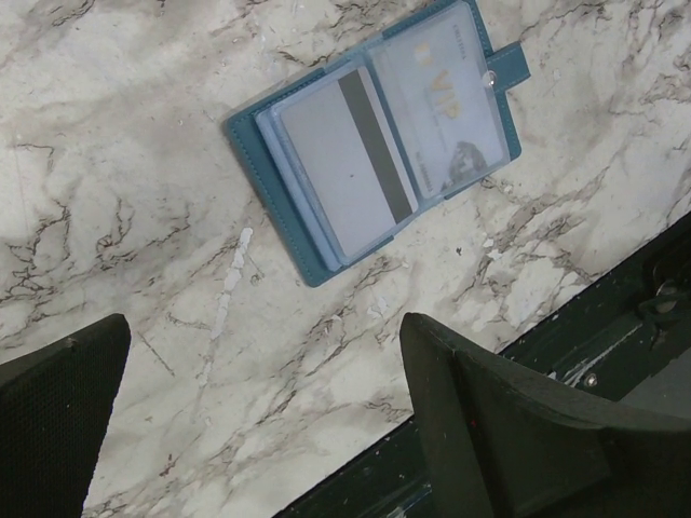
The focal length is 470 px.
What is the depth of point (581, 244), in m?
0.349
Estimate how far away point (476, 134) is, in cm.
26.5
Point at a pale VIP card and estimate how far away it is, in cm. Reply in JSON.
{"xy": [430, 62], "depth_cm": 24.9}
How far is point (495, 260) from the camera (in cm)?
32.0
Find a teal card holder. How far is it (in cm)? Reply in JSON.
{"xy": [506, 64], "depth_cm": 26.1}
